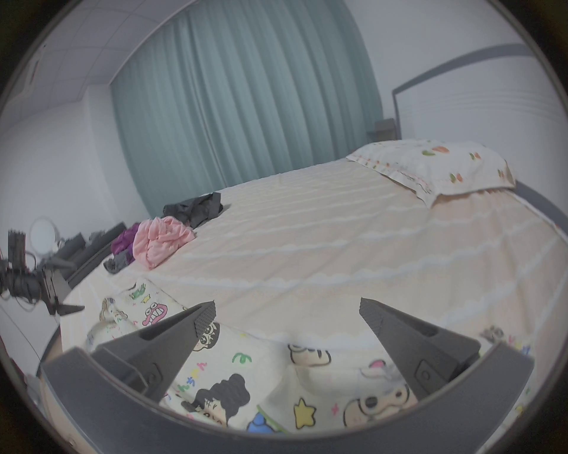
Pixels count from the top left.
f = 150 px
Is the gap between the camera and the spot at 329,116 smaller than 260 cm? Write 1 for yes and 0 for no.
1
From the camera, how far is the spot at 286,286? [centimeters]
around 19.0 cm
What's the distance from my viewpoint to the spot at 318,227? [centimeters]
around 29.7 cm
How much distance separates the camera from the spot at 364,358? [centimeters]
around 9.2 cm
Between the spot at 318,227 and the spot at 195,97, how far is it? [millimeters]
around 1860 mm
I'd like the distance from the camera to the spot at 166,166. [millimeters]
around 1542 mm
